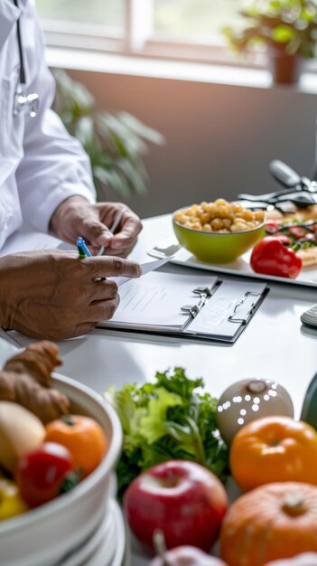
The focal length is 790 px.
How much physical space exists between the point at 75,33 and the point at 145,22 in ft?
1.18

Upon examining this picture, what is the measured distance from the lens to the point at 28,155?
184cm

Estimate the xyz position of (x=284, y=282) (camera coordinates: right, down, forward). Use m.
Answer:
(0.23, 0.00, 1.43)

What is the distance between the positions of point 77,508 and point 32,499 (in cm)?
3

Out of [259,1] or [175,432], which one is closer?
[175,432]

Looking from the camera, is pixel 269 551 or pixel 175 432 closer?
pixel 269 551

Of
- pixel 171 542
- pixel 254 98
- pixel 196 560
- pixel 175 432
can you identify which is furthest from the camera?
pixel 254 98

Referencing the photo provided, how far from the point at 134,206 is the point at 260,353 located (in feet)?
7.60

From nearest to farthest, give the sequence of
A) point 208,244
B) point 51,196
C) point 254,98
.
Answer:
point 208,244 < point 51,196 < point 254,98

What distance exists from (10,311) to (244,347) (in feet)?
1.17

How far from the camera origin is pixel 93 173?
3.07 meters

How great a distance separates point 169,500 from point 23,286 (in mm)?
578

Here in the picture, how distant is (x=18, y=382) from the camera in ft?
2.20

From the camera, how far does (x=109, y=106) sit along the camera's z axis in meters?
3.33

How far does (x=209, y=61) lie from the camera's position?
11.2ft

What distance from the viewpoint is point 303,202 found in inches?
66.9

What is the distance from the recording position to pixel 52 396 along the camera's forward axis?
0.68 metres

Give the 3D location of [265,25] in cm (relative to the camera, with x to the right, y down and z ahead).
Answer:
(42, -100, 306)

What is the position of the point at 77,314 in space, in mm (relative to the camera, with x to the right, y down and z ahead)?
(-123, 47, 1193)

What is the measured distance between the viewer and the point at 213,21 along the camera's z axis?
3.42 m

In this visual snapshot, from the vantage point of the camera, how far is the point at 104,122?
310 centimetres

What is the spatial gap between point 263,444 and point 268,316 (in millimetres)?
563
